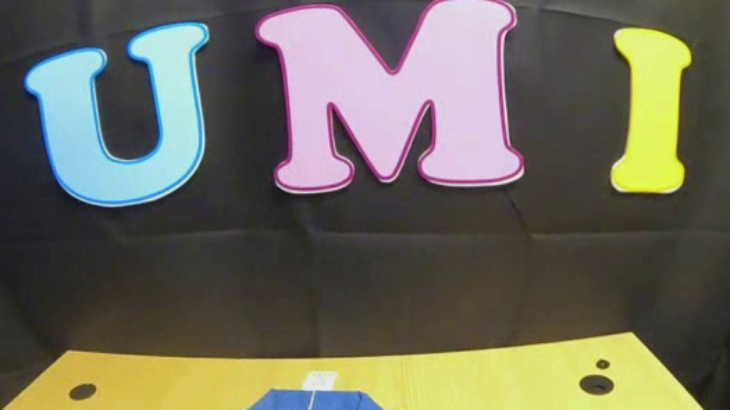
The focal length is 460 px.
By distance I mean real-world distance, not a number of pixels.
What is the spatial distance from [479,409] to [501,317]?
0.21 metres

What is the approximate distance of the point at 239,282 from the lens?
2.324ft

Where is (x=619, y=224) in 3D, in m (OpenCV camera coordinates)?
(0.432, 0.022, 0.668)

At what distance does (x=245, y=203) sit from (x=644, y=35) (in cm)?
73.3

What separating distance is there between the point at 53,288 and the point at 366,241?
62.0 cm

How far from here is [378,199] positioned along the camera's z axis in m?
0.67

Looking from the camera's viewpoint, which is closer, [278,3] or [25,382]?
[278,3]

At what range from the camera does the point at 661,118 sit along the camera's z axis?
24.22 inches

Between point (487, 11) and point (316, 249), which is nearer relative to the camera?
point (487, 11)

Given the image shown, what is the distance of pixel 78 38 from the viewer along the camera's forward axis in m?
0.58

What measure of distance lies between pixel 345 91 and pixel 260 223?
0.26 metres

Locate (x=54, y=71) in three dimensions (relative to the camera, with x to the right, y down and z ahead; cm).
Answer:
(-51.1, -28.3, 59.1)

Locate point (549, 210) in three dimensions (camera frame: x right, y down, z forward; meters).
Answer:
(0.292, 0.002, 0.663)

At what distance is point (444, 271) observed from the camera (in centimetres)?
69.4

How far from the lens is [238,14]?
0.60 m

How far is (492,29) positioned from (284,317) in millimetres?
620

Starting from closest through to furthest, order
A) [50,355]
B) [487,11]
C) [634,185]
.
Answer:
[487,11]
[634,185]
[50,355]

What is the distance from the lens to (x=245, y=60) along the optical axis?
616mm

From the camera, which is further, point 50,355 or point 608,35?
point 50,355

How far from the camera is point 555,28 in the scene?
587 mm

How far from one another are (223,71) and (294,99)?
0.12 m

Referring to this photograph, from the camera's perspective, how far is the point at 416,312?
2.348 feet

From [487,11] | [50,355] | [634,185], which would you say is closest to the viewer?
[487,11]
